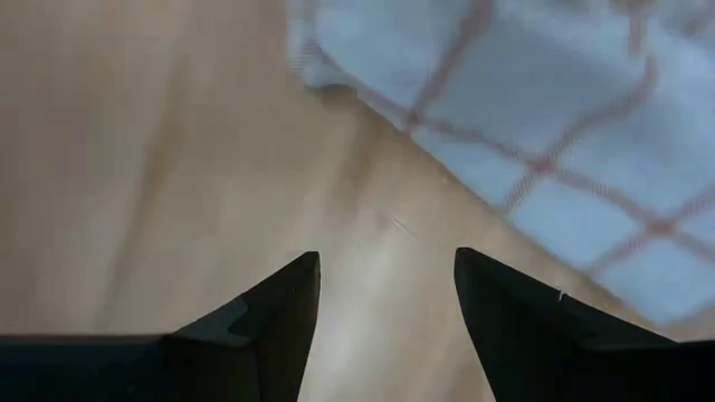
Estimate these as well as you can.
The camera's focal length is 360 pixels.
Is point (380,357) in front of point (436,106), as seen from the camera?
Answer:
Nope.
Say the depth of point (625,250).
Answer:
About 19 cm.
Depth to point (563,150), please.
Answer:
About 18 cm.
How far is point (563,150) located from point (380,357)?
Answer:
About 15 cm.
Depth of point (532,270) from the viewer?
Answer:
About 20 cm.
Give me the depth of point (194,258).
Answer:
About 19 cm.
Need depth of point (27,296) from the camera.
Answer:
About 19 cm.
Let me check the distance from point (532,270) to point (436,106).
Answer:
About 10 cm.
